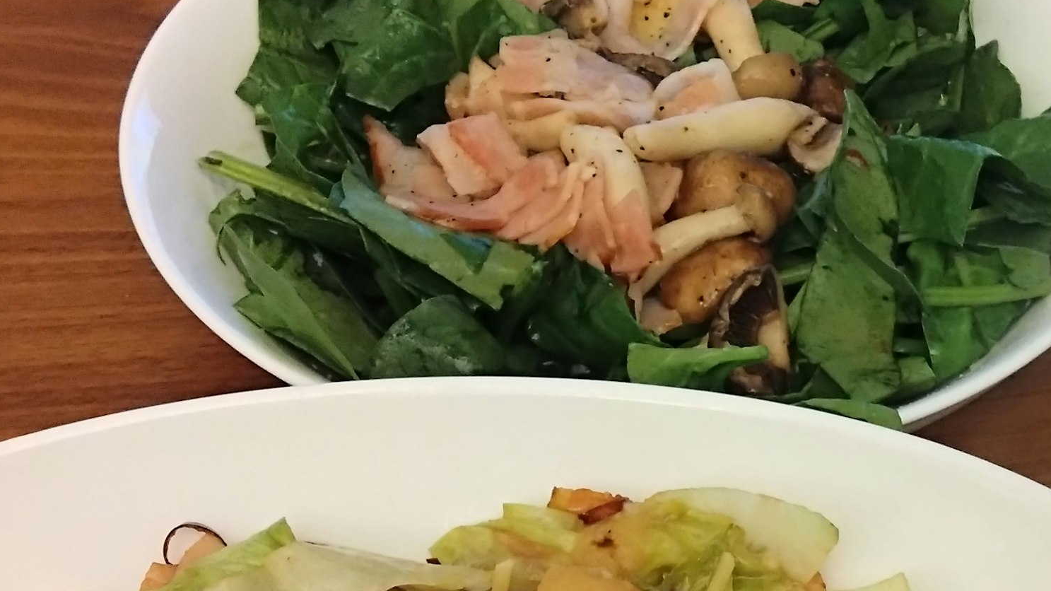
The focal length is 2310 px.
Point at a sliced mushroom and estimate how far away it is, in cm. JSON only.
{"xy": [720, 128], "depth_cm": 44.2}
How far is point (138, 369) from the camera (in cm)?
43.1
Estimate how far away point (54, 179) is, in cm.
47.1
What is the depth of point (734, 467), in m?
0.38
